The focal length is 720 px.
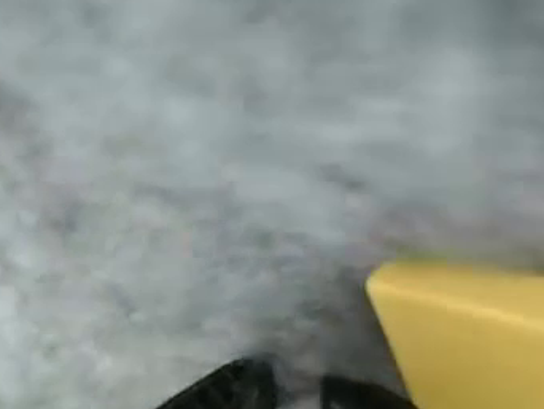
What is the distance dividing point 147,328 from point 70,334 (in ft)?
0.05

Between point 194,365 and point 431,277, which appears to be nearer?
point 431,277

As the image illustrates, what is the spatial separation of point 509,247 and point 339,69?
3.4cm

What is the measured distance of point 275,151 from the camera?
10.0cm

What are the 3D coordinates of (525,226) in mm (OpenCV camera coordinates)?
(34, 3, 96)

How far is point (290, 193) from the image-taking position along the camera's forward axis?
0.10 metres

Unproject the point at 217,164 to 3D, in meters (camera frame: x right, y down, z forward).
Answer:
(-0.008, -0.006, 0.103)

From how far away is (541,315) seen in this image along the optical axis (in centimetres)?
9.0

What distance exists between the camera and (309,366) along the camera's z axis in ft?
0.39

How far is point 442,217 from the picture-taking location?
0.10m

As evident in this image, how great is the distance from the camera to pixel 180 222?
4.29 inches

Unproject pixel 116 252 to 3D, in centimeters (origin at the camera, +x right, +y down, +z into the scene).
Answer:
(-2.4, 0.8, 11.4)

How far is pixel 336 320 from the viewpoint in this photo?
4.39 inches

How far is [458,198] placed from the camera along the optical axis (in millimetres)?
97

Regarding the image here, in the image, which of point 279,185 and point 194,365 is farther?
point 194,365

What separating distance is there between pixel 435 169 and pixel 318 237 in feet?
0.07

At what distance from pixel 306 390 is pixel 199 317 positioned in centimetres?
2.2

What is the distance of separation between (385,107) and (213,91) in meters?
0.02

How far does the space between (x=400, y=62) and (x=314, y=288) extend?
0.122 feet

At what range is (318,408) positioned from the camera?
0.12 metres

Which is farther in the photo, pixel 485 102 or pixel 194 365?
pixel 194 365
